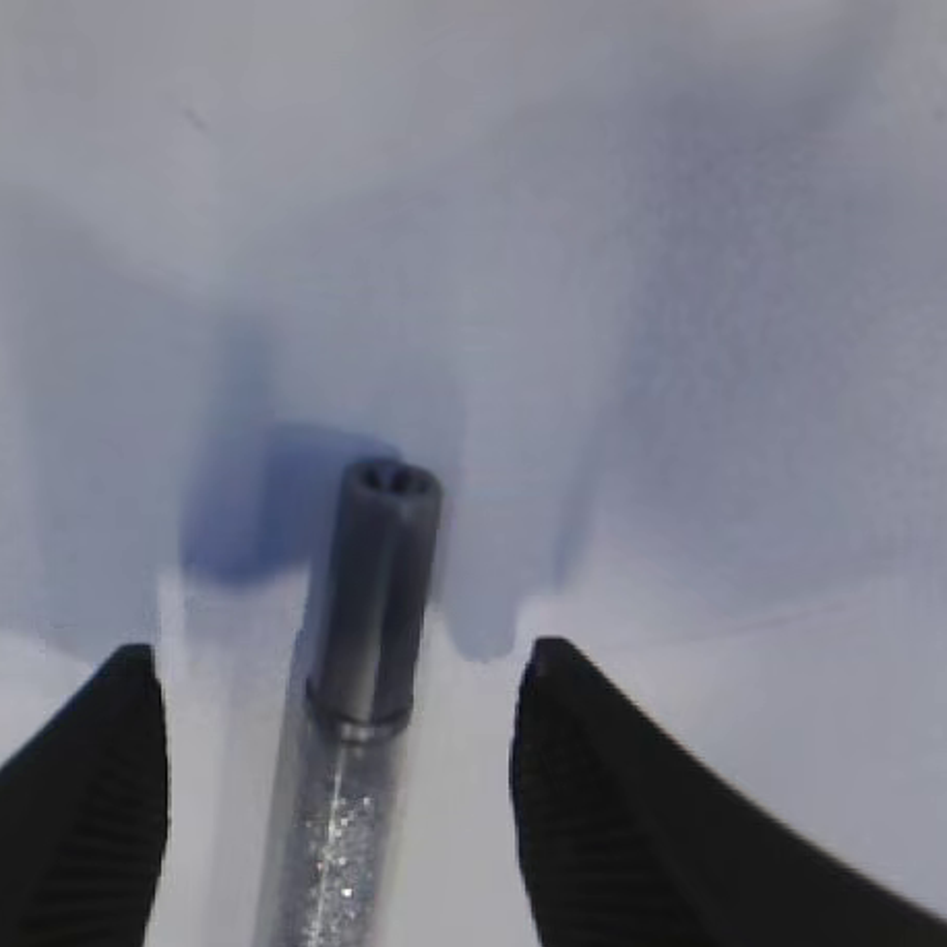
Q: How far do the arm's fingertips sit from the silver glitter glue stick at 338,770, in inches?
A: 0.6 in
